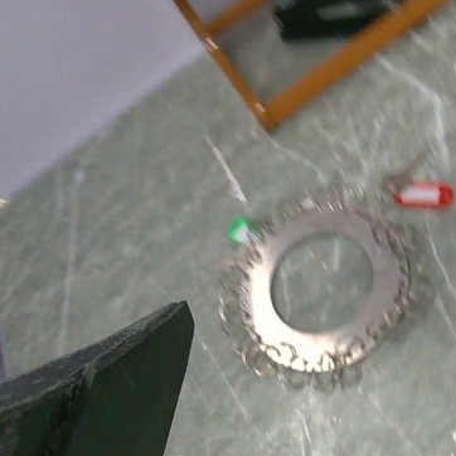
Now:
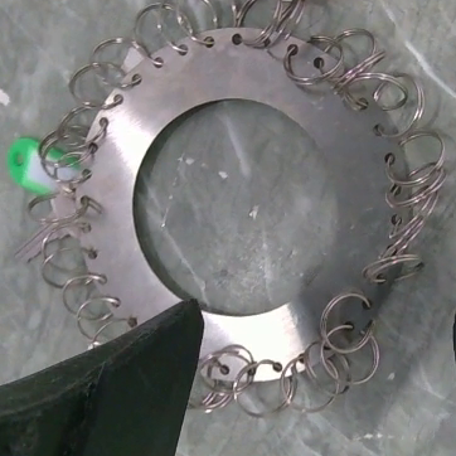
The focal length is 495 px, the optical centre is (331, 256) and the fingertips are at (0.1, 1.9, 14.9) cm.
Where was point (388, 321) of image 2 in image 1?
[369, 360]
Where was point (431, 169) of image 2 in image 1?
[419, 295]
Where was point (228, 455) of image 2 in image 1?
[257, 404]
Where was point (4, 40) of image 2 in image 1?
[257, 178]
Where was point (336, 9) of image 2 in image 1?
[405, 215]
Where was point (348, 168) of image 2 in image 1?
[381, 282]
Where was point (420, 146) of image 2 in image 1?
[418, 284]
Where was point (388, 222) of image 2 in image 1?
[388, 311]
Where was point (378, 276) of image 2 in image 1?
[374, 335]
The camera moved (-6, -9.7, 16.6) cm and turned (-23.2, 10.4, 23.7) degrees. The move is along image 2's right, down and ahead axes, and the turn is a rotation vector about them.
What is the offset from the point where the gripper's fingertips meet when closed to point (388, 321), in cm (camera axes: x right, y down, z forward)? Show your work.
Same point in image 1: (369, 360)
Lens distortion: small
Corrected for the turn = (369, 360) rotated by (23.2, -10.4, -23.7) degrees = (277, 157)
Shift in y = 157 − 321 = -164 px
Pixels from centre = 157 − 256 = -99 px
Depth = (focal length × move down − pixels from centre × move ahead) ÷ shift = (495 × (-9.7) − (-99) × 16.6) ÷ (-164) = (-4801.5 − (-1643.4)) ÷ (-164) = -3158.1 ÷ (-164) = 19.3 cm
Right of the camera = (x − centre x) × depth ÷ focal length = (388 − 331) × 19.3 ÷ 495 = 2.2 cm
Down from the camera = (y − centre y) × depth ÷ focal length = (321 − 256) × 19.3 ÷ 495 = 2.5 cm
Offset = (right, down, depth) − fingertips = (2.2, 2.5, 19.3) − (0.1, 1.9, 14.9) = (2.1, 0.6, 4.4) cm
Between the fingers? no
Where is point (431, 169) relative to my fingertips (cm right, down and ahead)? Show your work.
Same point in image 1: (419, 295)
Lens distortion: small
Corrected for the turn = (419, 295) rotated by (23.2, -10.4, -23.7) degrees = (298, 72)
Shift in x = 298 − 431 = -133 px
Pixels from centre = 298 − 331 = -33 px
Depth = (focal length × move right − pixels from centre × move ahead) ÷ shift = (495 × (-6) − (-33) × 16.6) ÷ (-133) = (-2970 − (-547.8)) ÷ (-133) = -2422.2 ÷ (-133) = 18.2 cm
Right of the camera = (x − centre x) × depth ÷ focal length = (431 − 331) × 18.2 ÷ 495 = 3.7 cm
Down from the camera = (y − centre y) × depth ÷ focal length = (169 − 256) × 18.2 ÷ 495 = -3.2 cm
Offset = (right, down, depth) − fingertips = (3.7, -3.2, 18.2) − (0.1, 1.9, 14.9) = (3.6, -5.1, 3.3) cm
Between the fingers? no
